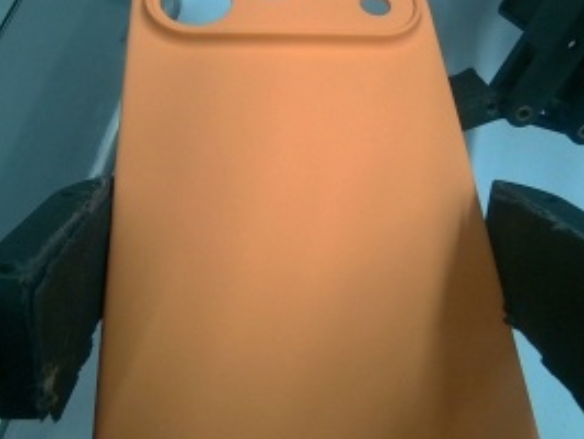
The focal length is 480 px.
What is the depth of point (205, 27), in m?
0.098
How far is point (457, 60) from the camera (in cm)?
22.1
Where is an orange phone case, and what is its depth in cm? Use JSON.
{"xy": [301, 304], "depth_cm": 8.0}
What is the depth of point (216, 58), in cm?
9.6
